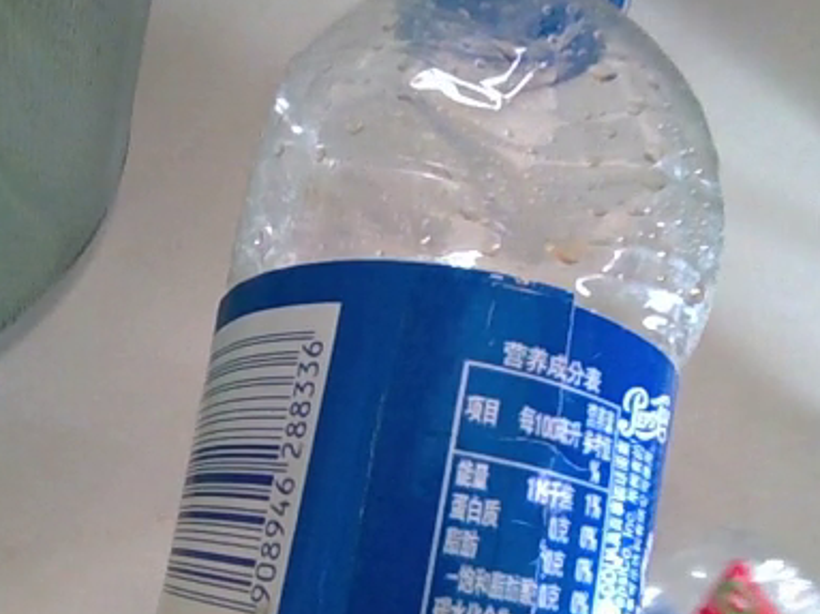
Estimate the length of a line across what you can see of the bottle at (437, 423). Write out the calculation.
Actual size ≈ 4.5 cm
Opposite edges: (206, 389), (659, 457)
Apparent size = √((659 - 206)² + (457 - 389)²) = 458 px
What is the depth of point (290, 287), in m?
0.080
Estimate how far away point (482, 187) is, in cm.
7.9
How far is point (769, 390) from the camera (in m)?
0.341
